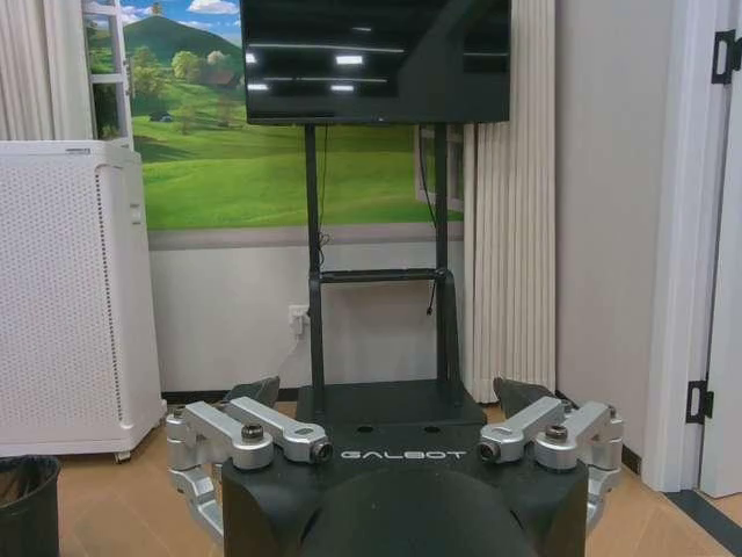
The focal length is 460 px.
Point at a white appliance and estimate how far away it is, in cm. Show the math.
Location: (70, 291)
Edges: (82, 140), (82, 453)
Size in the image = 453 - 140 = 313 px
Physical size ≈ 100.3 cm
Depth = focal length * physical size / size in the image = 460 * 100.3 / 313 = 147.4 cm
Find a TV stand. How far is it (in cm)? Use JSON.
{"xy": [388, 403], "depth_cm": 177.3}
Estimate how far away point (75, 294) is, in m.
1.41
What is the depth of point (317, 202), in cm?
178.2
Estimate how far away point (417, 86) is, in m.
1.63
